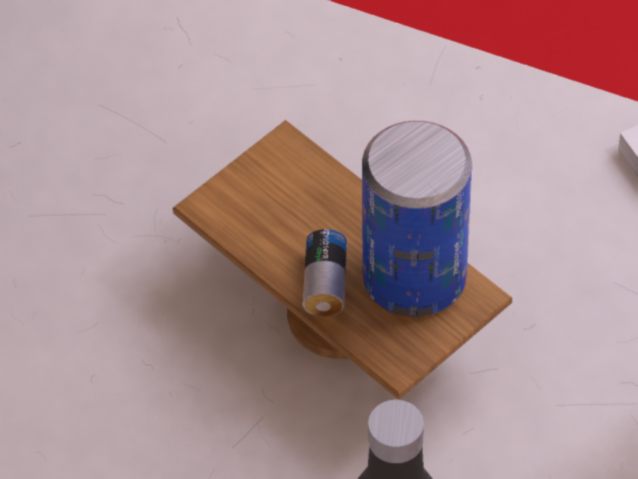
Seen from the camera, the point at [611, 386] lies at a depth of 5.8 ft.
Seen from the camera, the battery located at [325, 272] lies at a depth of 5.6 ft.
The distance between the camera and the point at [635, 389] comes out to 5.8 ft.
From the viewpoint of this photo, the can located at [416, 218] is 5.3 ft away.
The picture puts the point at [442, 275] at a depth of 5.5 ft.
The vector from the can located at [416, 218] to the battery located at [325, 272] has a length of 0.3 ft.
